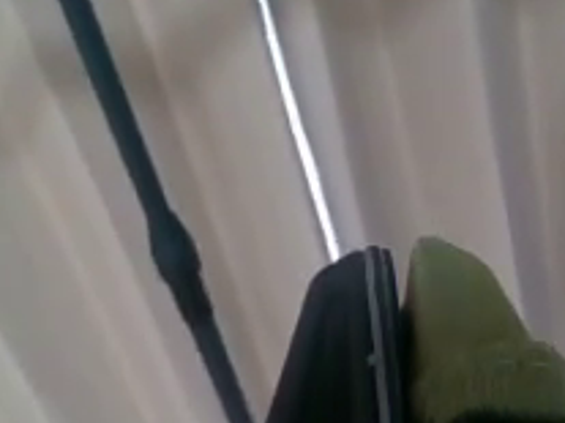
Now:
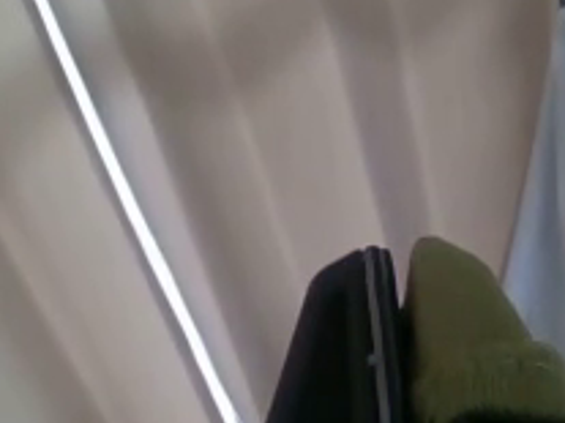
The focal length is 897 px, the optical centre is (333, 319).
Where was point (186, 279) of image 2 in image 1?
[330, 182]
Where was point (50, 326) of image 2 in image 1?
[217, 213]
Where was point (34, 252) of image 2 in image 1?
[214, 146]
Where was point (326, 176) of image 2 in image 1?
[452, 99]
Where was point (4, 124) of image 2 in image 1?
[206, 35]
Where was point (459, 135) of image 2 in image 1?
out of view
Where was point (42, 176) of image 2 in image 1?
[229, 81]
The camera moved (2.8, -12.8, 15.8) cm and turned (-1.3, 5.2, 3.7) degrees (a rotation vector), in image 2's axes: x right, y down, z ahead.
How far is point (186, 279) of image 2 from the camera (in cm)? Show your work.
Match in image 1: (330, 182)
Lens distortion: small
Corrected for the turn = (330, 182) rotated by (1.3, -5.2, -3.7) degrees = (239, 164)
Shift in y = 164 - 279 = -115 px
Pixels from centre = 164 - 319 = -155 px
Depth = (focal length * move down - pixels from centre * move ahead) / shift = (897 * (-12.8) - (-155) * 15.8) / (-115) = (-11481.6 - (-2449)) / (-115) = -9032.6 / (-115) = 78.5 cm
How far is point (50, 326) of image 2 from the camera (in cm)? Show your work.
Match in image 1: (217, 213)
Lens distortion: small
Corrected for the turn = (217, 213) rotated by (1.3, -5.2, -3.7) degrees = (125, 201)
Shift in y = 201 - 326 = -125 px
Pixels from centre = 201 - 319 = -118 px
Depth = (focal length * move down - pixels from centre * move ahead) / shift = (897 * (-12.8) - (-118) * 15.8) / (-125) = (-11481.6 - (-1864.4)) / (-125) = -9617.2 / (-125) = 76.9 cm
